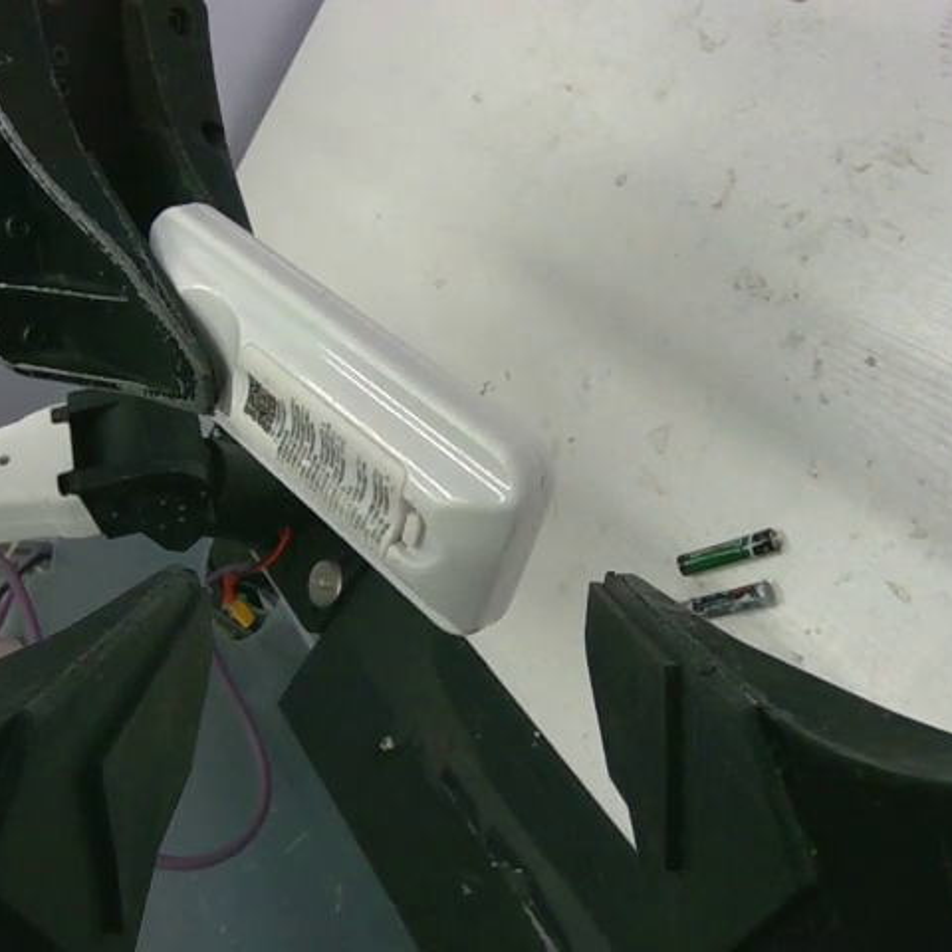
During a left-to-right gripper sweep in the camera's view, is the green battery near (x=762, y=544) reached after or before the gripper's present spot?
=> after
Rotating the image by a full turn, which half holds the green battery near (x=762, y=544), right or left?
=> right
